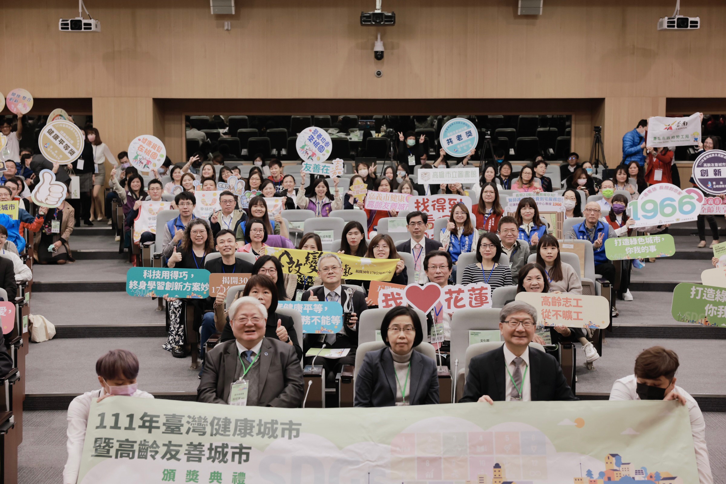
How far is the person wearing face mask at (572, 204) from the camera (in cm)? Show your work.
Endpoints: (570, 188), (573, 217)
Actual span ≈ 30.7 cm
Span in the image = √((573 - 570)² + (217 - 188)²) = 29 px
Focal length ≈ 700 px
Distance = focal length × actual span / span in the image = 700 × 30.7 / 29 = 741.0 cm
